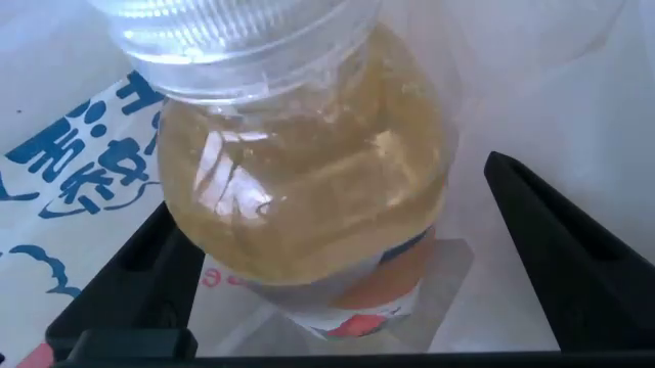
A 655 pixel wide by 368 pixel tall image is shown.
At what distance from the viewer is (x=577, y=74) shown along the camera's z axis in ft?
0.702

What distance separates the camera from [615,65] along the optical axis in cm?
19.7

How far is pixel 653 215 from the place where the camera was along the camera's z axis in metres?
0.180

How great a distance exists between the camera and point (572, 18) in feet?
0.652

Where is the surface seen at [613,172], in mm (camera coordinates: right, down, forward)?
(172, -6, 198)

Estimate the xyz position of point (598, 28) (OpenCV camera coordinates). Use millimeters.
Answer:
(158, -90, 193)

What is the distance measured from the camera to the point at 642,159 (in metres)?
0.200

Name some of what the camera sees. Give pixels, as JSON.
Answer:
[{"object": "bottle", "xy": [306, 194]}]

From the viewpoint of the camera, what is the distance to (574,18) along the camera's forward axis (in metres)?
0.198

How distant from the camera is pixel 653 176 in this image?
193mm

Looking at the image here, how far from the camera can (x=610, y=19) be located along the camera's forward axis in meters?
0.187
